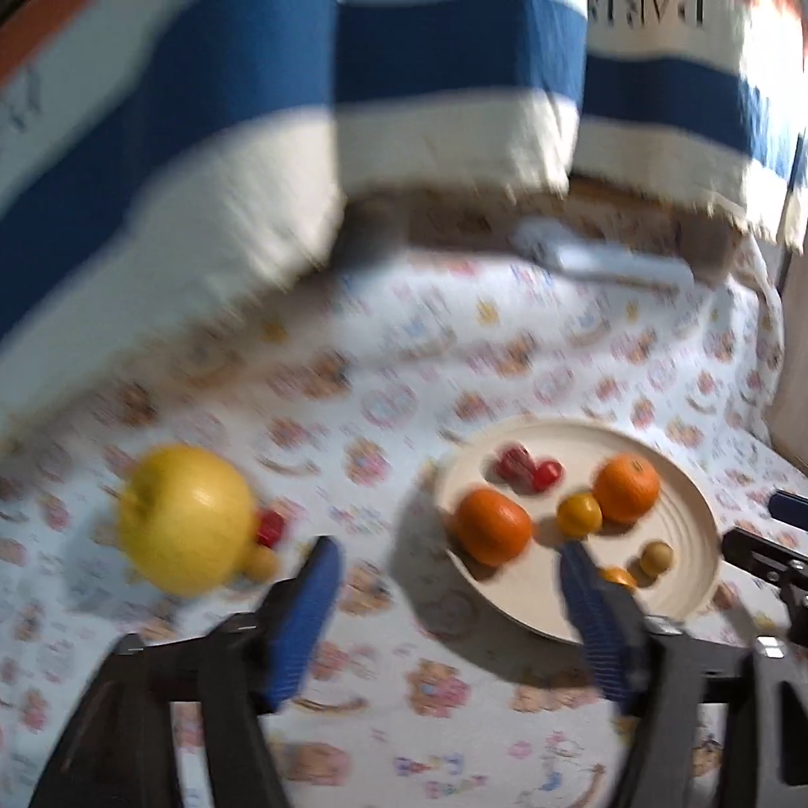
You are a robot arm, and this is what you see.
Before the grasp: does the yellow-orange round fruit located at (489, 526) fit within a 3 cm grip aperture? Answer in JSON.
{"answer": false}
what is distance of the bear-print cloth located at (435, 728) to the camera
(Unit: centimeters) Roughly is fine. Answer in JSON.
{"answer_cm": 16}
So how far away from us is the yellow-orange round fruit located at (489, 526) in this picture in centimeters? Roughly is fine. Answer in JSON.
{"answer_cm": 21}
